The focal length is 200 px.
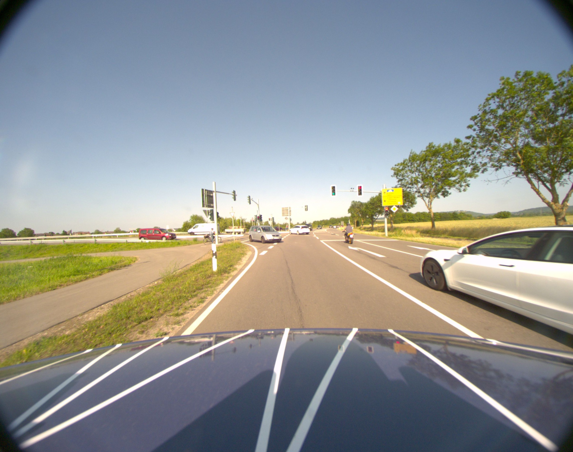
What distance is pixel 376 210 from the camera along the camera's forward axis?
51384 millimetres

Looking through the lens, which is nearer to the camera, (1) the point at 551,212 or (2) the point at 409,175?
(1) the point at 551,212

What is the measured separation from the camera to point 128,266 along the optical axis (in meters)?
11.0

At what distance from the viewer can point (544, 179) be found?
14.8 metres

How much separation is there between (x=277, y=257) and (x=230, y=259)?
2.44m

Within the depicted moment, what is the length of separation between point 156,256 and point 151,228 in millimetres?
15901

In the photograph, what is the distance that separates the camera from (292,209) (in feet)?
157

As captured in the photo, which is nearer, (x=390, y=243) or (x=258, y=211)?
(x=390, y=243)

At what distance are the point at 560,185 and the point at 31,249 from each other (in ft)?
166

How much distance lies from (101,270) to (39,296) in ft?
11.6

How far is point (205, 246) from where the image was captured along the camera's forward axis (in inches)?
752

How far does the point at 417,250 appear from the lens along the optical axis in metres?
12.1

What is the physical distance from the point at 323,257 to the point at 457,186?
24786 mm

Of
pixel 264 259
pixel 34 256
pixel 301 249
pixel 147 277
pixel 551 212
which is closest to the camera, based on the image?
pixel 147 277

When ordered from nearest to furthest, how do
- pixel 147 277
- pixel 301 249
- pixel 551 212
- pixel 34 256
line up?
1. pixel 147 277
2. pixel 301 249
3. pixel 551 212
4. pixel 34 256

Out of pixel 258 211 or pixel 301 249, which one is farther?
pixel 258 211

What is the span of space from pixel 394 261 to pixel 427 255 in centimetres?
283

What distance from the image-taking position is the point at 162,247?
21.5 metres

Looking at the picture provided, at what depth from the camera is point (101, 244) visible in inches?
980

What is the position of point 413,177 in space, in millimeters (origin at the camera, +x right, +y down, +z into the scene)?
(17428, -7030, 27854)

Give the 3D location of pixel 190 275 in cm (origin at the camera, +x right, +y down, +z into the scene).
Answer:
(-379, 185, 782)

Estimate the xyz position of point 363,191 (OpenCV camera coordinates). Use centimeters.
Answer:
(904, -437, 2402)

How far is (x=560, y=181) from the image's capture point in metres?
14.1
